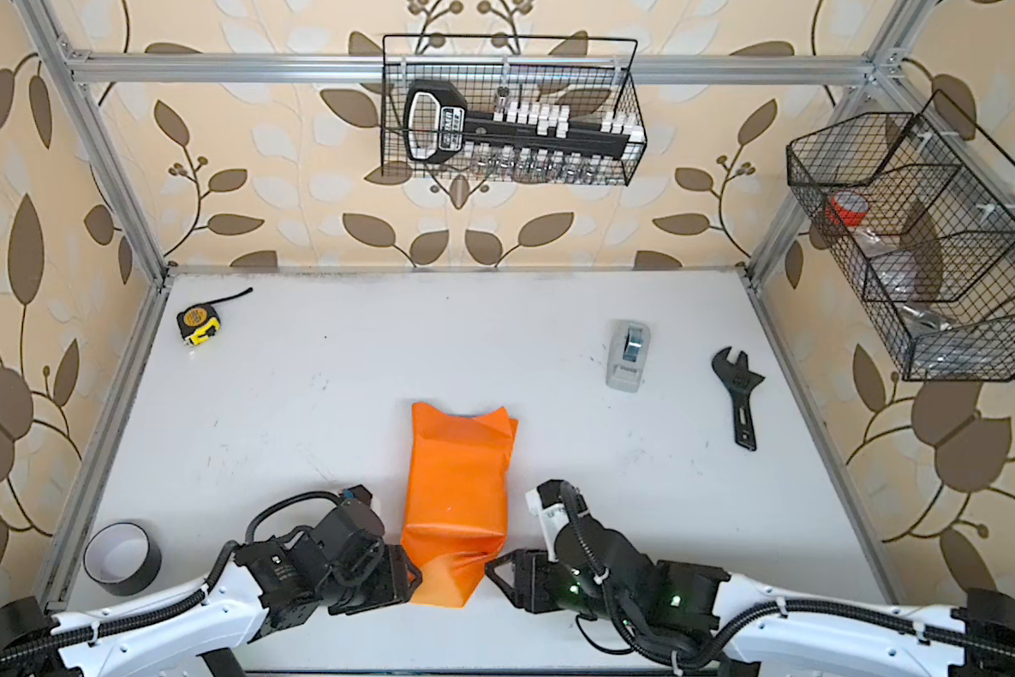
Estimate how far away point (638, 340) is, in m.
1.05
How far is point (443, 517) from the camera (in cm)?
84.8
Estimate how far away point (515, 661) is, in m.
0.79
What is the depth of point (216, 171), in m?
1.10
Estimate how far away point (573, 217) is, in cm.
116.6
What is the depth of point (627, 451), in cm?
98.8
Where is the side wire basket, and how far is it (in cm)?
(923, 218), 81.6 cm
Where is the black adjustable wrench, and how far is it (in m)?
(737, 374), 1.058 m
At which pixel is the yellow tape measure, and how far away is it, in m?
(196, 323), 1.103 m
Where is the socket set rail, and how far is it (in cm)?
(439, 128), 86.1 cm
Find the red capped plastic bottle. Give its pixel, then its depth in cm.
(849, 207), 89.0 cm
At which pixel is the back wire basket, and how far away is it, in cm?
(455, 109), 83.2 cm
